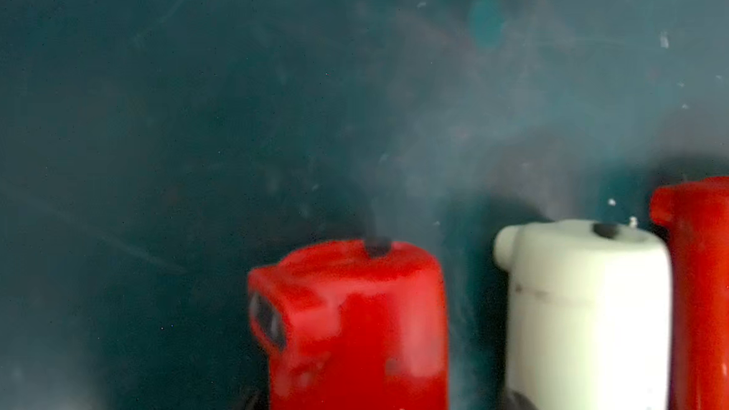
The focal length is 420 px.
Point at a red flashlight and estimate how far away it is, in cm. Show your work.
Position in the image: (346, 306)
Edge pixels: (269, 408), (447, 400)
Size in the image = sqrt((447 - 269)^2 + (408 - 400)^2) = 178 px
Real size: about 3.2 cm
Distance = focal length * real size / size in the image = 420 * 3.2 / 178 = 7.6 cm
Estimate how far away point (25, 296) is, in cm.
8.0
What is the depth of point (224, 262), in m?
0.093
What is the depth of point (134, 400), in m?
0.089
